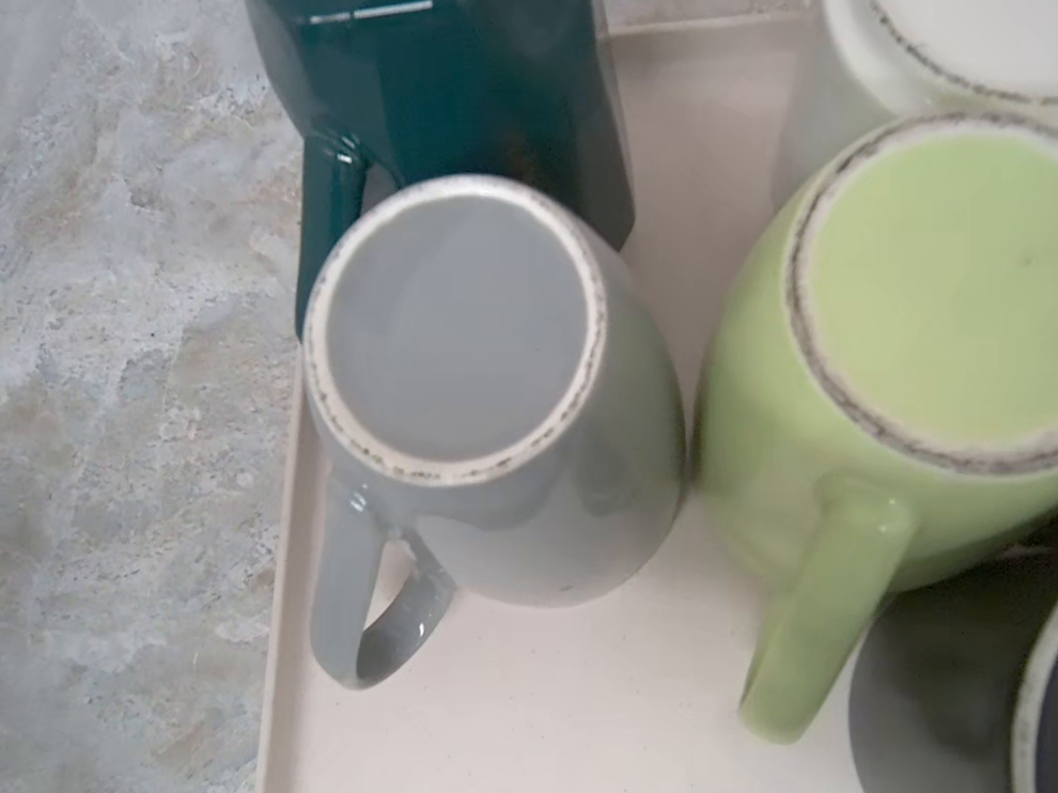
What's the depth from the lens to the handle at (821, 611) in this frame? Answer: Approx. 13.1 cm.
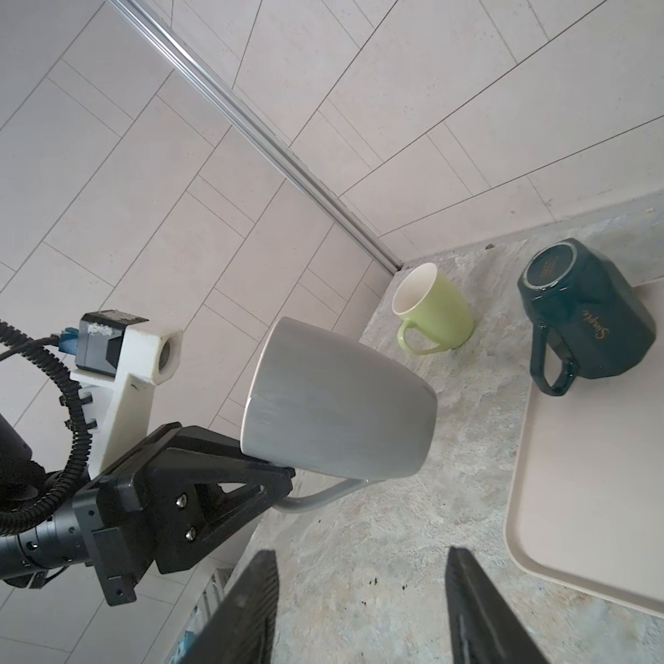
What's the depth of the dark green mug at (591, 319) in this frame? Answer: Approx. 32.4 cm.
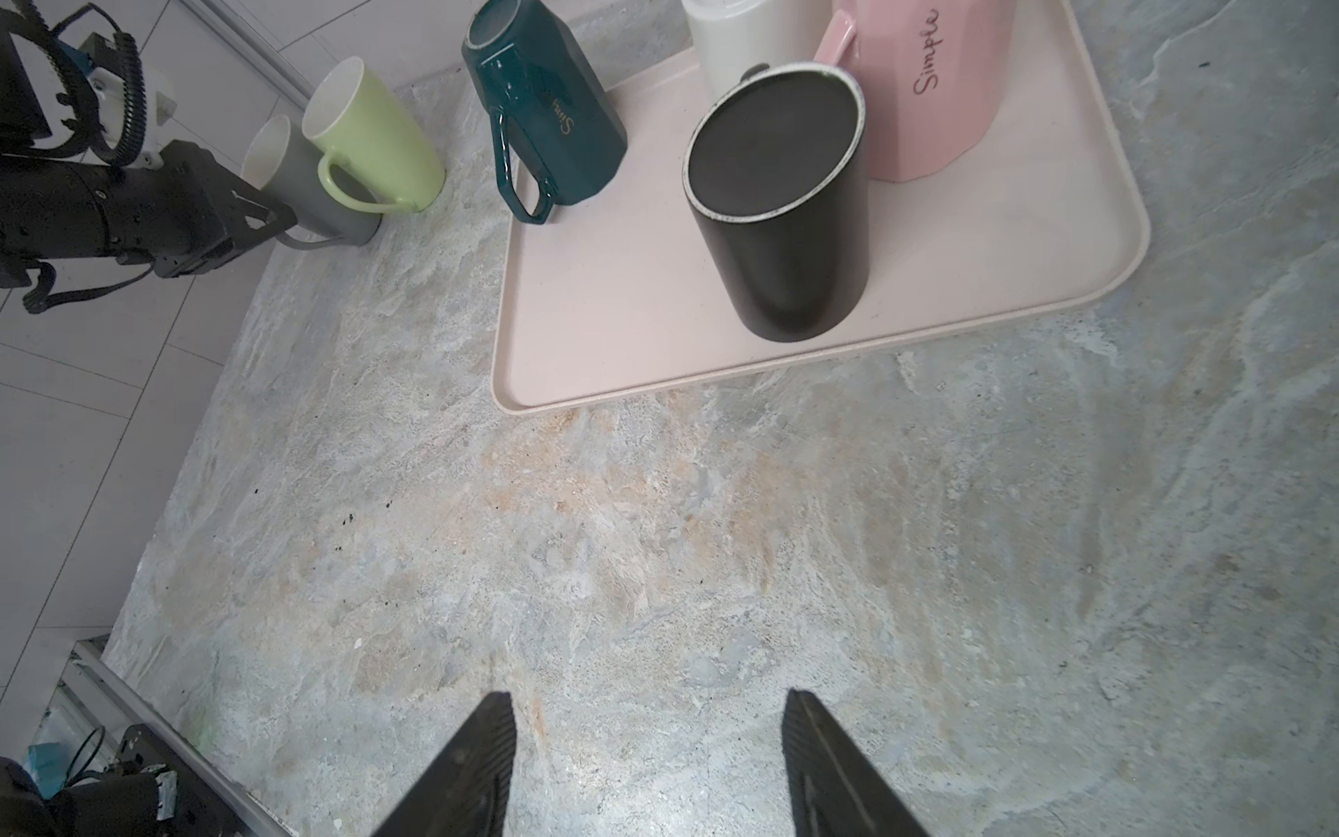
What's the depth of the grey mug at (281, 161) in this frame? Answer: Approx. 45.6 cm.
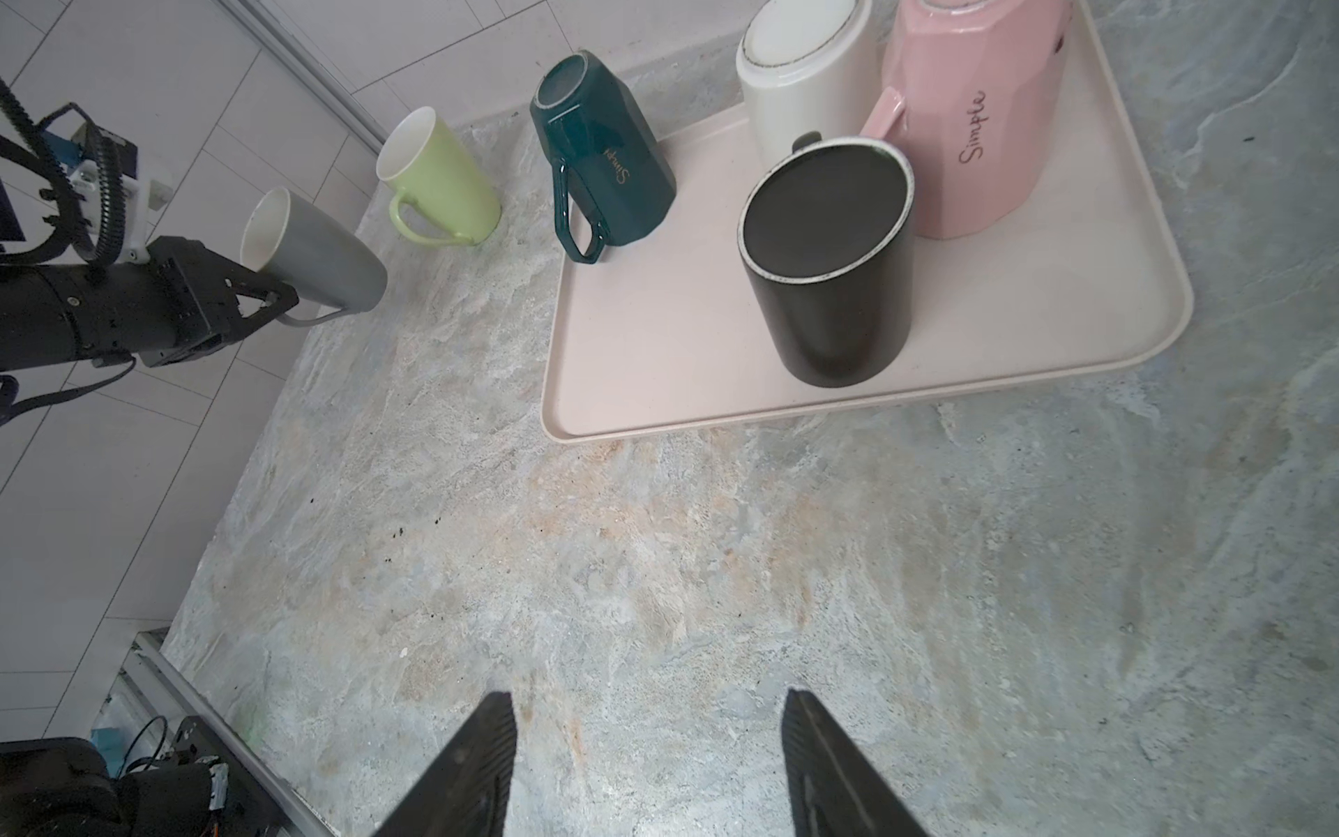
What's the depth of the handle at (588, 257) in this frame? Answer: Approx. 42.5 cm.
